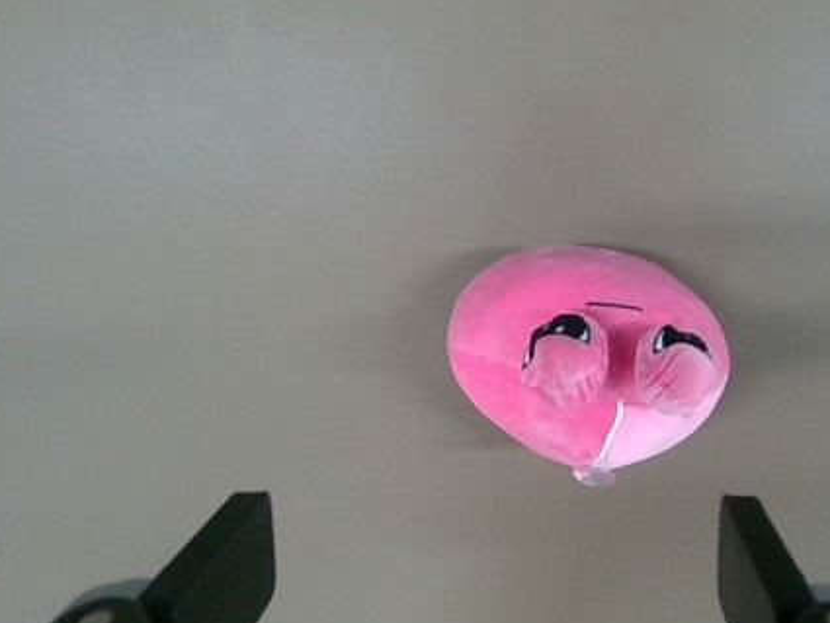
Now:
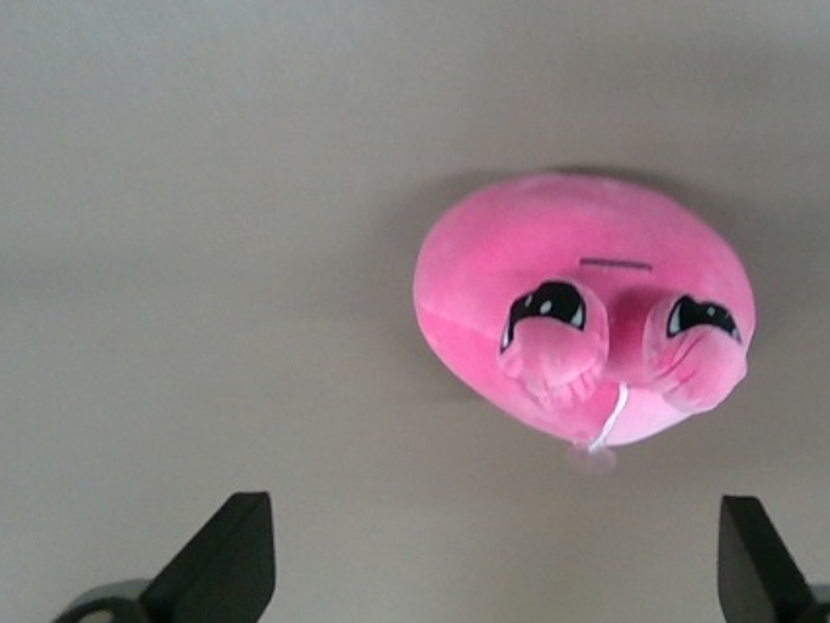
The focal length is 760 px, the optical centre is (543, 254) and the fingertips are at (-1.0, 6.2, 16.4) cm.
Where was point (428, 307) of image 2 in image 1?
[460, 346]
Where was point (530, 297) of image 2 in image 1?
[546, 325]
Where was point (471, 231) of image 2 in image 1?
[498, 285]
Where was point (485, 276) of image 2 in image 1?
[509, 317]
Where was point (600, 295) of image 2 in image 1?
[602, 325]
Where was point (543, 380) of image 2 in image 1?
[557, 380]
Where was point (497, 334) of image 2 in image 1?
[518, 361]
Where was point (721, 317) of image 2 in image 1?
[696, 341]
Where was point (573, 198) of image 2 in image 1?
[580, 258]
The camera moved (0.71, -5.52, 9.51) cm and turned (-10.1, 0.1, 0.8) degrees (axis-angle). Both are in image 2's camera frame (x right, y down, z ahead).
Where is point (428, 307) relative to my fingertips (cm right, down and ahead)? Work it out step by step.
Same point in image 1: (460, 346)
Lens distortion: small
Without the rotation = (460, 346) rotated by (10.1, -0.1, -0.8) degrees = (459, 213)
Disparity in y = 213 − 307 = -94 px
Pixels from centre = 213 − 254 = -41 px
Depth = (focal length × move down − pixels from centre × move ahead) ÷ disparity = (760 × (-5.52) − (-41) × 9.51) ÷ (-94) = (-4195.2 − (-389.91)) ÷ (-94) = -3805.29 ÷ (-94) = 40.5 cm
Right of the camera = (x − centre x) × depth ÷ focal length = (428 − 543) × 40.5 ÷ 760 = -6.1 cm
Down from the camera = (y − centre y) × depth ÷ focal length = (307 − 254) × 40.5 ÷ 760 = 2.8 cm
From the fingertips = (right, down, depth) − fingertips = (-6.1, 2.8, 40.5) − (-1.0, 6.2, 16.4) = (-5.1, -3.4, 24.1) cm
Between the fingers? no
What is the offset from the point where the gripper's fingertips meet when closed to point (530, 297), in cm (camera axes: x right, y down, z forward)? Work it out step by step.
Same point in image 1: (546, 325)
Lens distortion: small
Without the rotation = (546, 325) rotated by (10.1, -0.1, -0.8) degrees = (545, 191)
Disparity in y = 191 − 297 = -106 px
Pixels from centre = 191 − 254 = -63 px
Depth = (focal length × move down − pixels from centre × move ahead) ÷ disparity = (760 × (-5.52) − (-63) × 9.51) ÷ (-106) = (-4195.2 − (-599.13)) ÷ (-106) = -3596.07 ÷ (-106) = 33.9 cm
Right of the camera = (x − centre x) × depth ÷ focal length = (530 − 543) × 33.9 ÷ 760 = -0.6 cm
Down from the camera = (y − centre y) × depth ÷ focal length = (297 − 254) × 33.9 ÷ 760 = 1.9 cm
From the fingertips = (right, down, depth) − fingertips = (-0.6, 1.9, 33.9) − (-1.0, 6.2, 16.4) = (0.4, -4.3, 17.5) cm
Between the fingers? no
